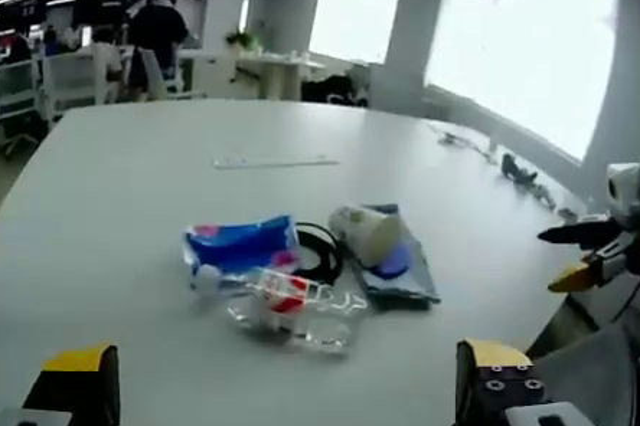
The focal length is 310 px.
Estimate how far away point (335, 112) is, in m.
1.17
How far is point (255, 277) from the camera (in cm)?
35.3
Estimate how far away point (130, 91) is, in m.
2.28
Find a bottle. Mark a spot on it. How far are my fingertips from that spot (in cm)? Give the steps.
Where the fingertips would meet: pixel (273, 336), depth ≈ 12.4 cm
Bottle: pixel (300, 310), depth ≈ 27.7 cm
Ahead = object depth - fingertip depth = 27.7 - 12.4 = 15.3 cm
Right of the fingertips ≈ 2.2 cm
Down from the fingertips ≈ 3.5 cm
Total distance = sqrt(ahead^2 + right^2 + down^2) = sqrt(15.3^2 + 2.2^2 + 3.5^2) = 15.8 cm
